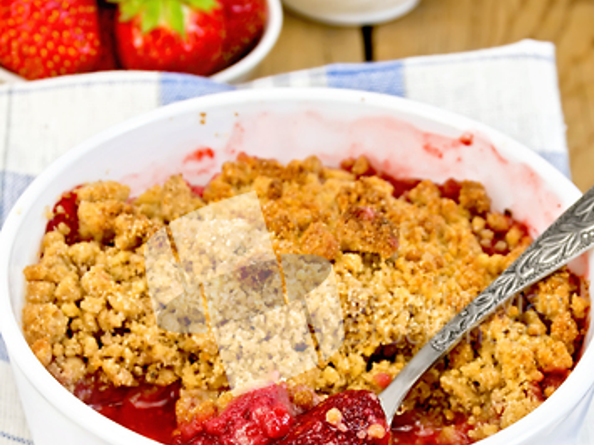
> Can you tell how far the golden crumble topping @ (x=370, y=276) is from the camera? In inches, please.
About 11.6 in
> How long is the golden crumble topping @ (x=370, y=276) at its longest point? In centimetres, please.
About 11.4 cm
